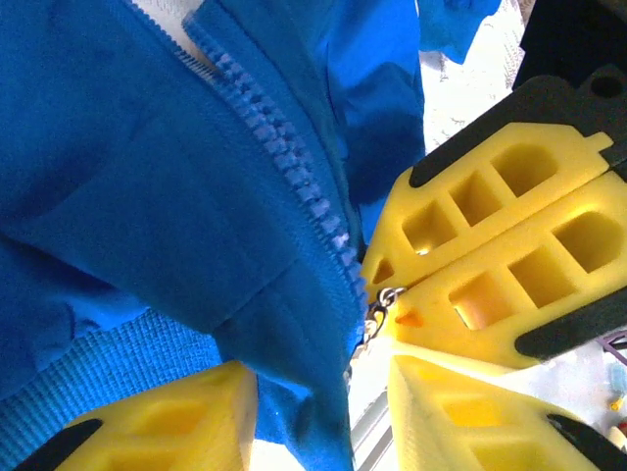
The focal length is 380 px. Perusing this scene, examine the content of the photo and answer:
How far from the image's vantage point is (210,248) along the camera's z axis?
88 mm

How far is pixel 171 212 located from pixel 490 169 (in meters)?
0.07

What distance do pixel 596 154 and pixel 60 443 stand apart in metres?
0.11

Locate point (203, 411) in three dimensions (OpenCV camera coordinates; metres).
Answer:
(-0.021, 0.032, 0.069)

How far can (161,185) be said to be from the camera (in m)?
0.09

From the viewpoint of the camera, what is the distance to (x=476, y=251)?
79 mm

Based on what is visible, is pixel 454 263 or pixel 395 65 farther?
pixel 395 65

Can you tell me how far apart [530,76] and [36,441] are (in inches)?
6.24

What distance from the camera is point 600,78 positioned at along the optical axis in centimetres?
8.0

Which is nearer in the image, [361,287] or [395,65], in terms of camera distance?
[361,287]

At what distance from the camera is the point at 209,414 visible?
0.219ft

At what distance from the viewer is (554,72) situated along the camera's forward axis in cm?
10.1

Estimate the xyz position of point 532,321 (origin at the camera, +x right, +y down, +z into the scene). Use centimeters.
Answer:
(4.1, 1.6, 7.1)

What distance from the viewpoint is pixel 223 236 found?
0.09 meters

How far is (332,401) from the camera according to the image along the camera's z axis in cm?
8.2

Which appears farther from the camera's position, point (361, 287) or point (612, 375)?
point (612, 375)

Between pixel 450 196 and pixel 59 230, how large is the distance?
0.287 feet
